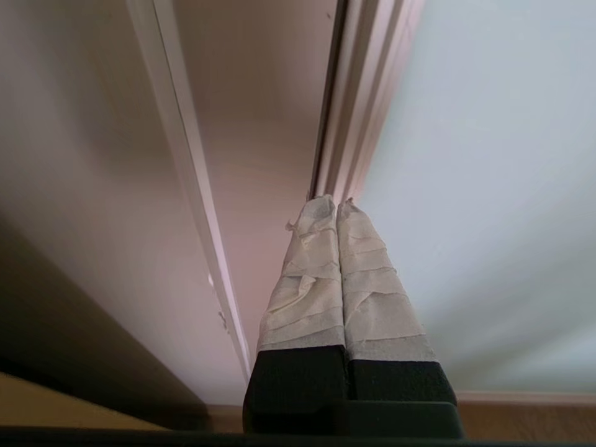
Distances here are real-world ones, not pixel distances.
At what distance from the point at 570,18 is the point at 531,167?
90 mm

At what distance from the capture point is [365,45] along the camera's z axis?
0.530ft

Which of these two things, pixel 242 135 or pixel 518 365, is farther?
pixel 518 365

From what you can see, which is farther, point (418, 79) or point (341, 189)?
point (341, 189)

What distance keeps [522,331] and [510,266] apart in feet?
0.626

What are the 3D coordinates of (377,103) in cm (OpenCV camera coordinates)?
(3.6, -5.5, 18.7)

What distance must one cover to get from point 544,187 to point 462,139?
74 millimetres

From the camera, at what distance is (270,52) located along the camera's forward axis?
16.6 cm

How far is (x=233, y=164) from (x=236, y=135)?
22 mm

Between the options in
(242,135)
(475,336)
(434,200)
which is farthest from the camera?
(475,336)

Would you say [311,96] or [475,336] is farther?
[475,336]

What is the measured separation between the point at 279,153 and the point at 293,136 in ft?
0.045

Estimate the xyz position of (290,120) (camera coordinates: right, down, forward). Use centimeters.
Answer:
(-0.4, -5.0, 19.5)

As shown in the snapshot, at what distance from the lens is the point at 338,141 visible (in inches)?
8.09

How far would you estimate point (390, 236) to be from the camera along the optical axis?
0.293m

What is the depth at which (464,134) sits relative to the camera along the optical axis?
20.6cm

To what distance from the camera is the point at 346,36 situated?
0.159 meters

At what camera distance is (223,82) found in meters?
0.178

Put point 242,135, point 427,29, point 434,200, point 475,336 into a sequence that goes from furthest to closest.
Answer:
point 475,336, point 434,200, point 242,135, point 427,29

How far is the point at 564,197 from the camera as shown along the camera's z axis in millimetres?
249

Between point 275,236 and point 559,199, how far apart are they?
18.1 cm

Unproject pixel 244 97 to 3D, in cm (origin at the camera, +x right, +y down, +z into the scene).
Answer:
(-2.5, -5.7, 18.4)

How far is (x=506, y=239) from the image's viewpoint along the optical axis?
11.51 inches
